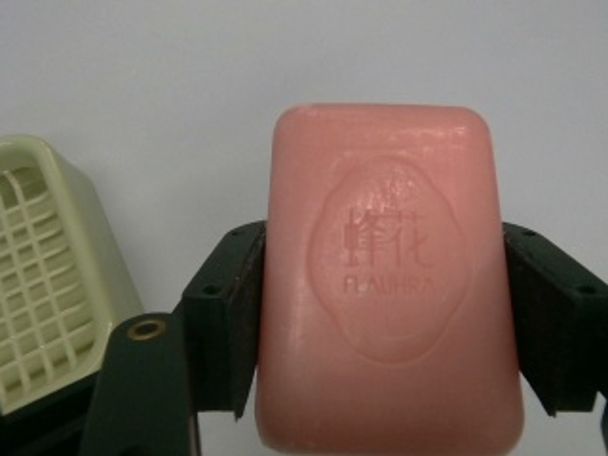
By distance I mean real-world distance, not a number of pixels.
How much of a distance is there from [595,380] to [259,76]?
0.740 ft

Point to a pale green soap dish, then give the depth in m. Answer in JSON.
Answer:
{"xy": [12, 276], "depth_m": 0.183}

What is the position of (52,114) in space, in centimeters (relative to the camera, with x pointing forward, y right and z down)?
(23.9, -13.9, -6.3)

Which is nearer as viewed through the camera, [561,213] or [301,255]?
[301,255]

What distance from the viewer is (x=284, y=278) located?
0.081 metres

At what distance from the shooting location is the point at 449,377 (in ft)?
0.240

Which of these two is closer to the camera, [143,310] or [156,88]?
[143,310]

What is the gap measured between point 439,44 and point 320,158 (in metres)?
0.211

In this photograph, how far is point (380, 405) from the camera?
0.073 metres

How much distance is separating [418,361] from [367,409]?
0.013 metres

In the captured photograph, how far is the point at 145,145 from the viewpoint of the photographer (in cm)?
22.8

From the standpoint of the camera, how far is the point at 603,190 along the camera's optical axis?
0.672 feet

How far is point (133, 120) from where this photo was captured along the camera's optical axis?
0.235 meters

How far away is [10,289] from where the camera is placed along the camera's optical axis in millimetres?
180

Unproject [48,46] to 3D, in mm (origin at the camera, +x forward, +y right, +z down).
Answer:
(261, -154, -110)

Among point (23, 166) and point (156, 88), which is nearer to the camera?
point (23, 166)

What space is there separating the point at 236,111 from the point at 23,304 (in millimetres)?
137

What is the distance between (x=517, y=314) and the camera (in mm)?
80
